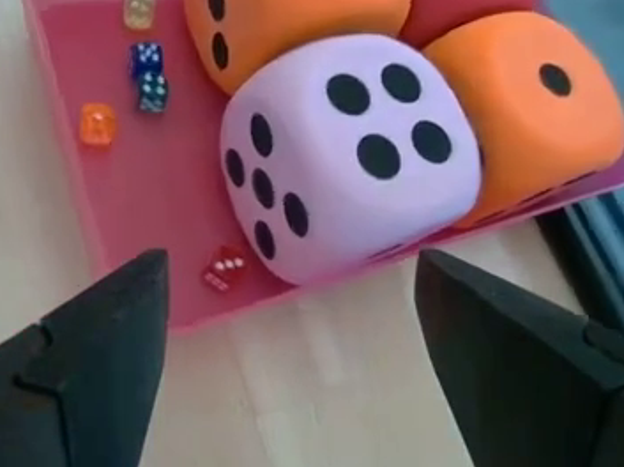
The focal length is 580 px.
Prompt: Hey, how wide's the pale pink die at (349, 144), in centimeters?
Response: Something like 10.0 cm.

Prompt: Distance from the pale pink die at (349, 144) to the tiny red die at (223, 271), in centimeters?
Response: That's roughly 8.6 cm.

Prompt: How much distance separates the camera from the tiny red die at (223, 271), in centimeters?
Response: 25.2 cm.

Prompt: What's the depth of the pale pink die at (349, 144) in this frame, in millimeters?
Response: Looks like 202 mm.

